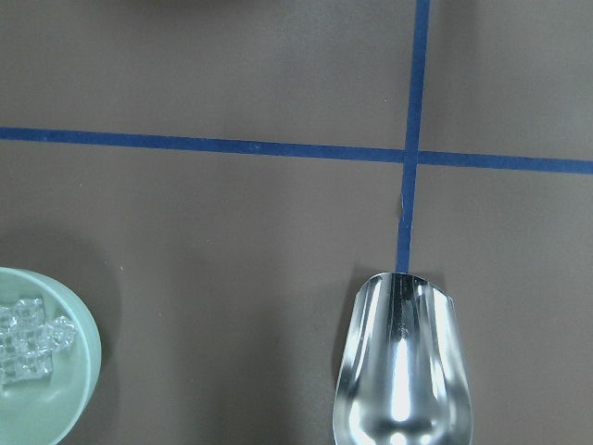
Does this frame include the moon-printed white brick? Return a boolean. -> False
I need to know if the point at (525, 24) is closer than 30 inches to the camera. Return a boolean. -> True
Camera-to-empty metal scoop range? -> 12.1 inches
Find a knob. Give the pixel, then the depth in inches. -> No knob in this image
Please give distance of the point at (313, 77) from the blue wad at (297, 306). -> No blue wad in view
